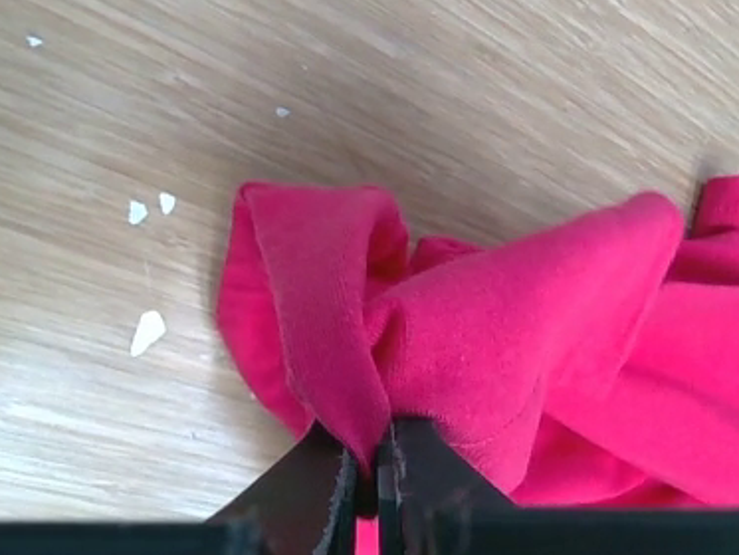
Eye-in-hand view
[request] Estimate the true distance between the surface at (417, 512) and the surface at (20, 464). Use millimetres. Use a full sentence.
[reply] Between the surface at (417, 512) and the surface at (20, 464), the distance is 214mm.
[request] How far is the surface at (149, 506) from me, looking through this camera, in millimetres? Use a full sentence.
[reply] The camera sees the surface at (149, 506) at a depth of 277mm.
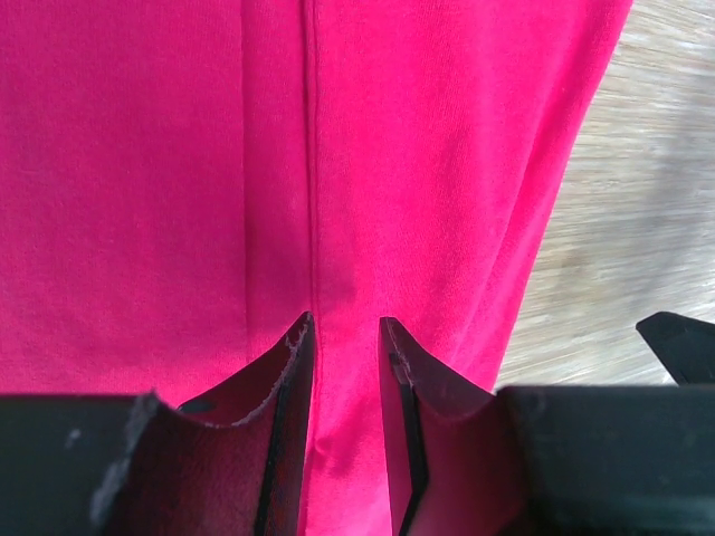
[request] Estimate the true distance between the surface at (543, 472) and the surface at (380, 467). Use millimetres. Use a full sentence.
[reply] Between the surface at (543, 472) and the surface at (380, 467), the distance is 184mm.
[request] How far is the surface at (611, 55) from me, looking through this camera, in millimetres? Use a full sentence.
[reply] The camera sees the surface at (611, 55) at a depth of 160mm.
